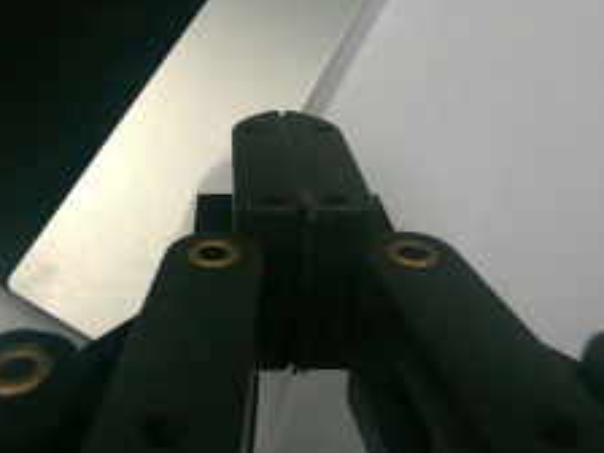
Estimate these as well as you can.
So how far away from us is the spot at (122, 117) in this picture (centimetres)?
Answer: Depth: 11.4 cm.
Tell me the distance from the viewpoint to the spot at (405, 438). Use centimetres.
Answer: The camera is 7.1 cm from the spot at (405, 438).
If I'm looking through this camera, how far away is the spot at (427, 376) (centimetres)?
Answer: Estimated at 6.1 cm.
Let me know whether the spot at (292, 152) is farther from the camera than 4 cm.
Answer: Yes
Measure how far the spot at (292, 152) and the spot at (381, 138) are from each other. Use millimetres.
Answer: Roughly 31 mm.
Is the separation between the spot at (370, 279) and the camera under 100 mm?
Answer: Yes
